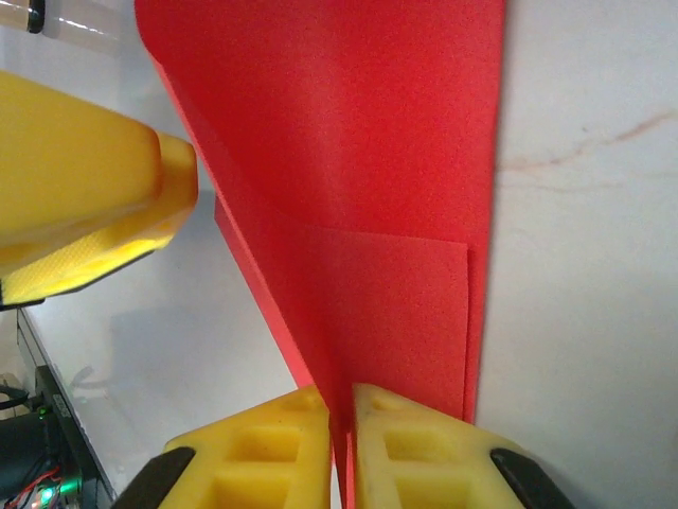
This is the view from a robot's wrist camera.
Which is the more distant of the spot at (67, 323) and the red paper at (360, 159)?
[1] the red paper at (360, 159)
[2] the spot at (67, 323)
[2] the spot at (67, 323)
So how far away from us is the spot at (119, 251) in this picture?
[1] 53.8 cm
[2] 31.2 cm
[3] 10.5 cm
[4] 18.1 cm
[3] 10.5 cm
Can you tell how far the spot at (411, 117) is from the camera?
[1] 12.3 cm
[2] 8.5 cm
[2] 8.5 cm
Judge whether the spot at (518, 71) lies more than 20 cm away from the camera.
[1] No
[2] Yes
[1] No
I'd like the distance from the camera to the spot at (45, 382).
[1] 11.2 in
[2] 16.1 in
[2] 16.1 in
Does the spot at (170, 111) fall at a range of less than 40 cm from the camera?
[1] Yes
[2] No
[1] Yes
